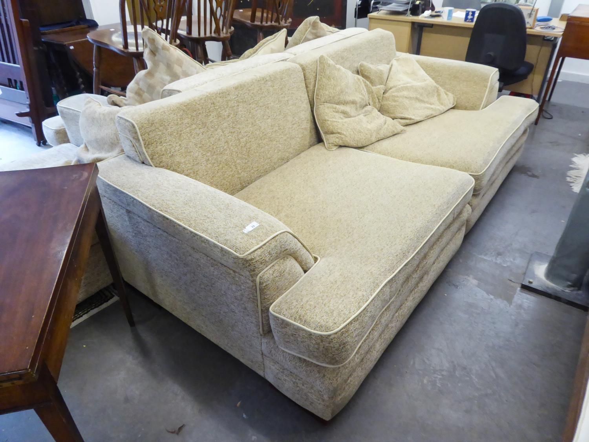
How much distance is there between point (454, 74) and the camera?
8.21 feet

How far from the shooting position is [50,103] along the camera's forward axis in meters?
3.10

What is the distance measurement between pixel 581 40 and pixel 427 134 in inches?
69.1

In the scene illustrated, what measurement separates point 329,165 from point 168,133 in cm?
69

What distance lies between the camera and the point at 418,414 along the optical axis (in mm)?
1297

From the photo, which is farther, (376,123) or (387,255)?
(376,123)

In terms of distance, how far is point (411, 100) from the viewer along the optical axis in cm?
229

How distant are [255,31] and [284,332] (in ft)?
13.1

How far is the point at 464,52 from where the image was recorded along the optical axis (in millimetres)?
3633

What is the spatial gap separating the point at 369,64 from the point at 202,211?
1.55 meters

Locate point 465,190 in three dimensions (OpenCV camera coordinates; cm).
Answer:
(68, -12, 168)

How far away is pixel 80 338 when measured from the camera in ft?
5.07

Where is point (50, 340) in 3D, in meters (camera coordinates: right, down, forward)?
(-0.43, 0.21, 0.74)

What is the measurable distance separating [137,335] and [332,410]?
78 centimetres

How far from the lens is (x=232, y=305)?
3.96ft

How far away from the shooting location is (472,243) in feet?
6.59

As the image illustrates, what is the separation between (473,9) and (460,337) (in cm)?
340

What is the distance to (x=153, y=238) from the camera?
131 centimetres

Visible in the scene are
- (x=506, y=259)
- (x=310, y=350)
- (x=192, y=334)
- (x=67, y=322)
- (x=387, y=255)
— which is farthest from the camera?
(x=506, y=259)

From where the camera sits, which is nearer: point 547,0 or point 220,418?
point 220,418

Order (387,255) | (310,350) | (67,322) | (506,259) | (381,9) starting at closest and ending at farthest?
(67,322) → (310,350) → (387,255) → (506,259) → (381,9)

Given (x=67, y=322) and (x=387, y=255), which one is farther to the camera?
(x=387, y=255)

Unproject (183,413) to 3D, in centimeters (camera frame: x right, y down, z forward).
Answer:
(-34, 59, 130)
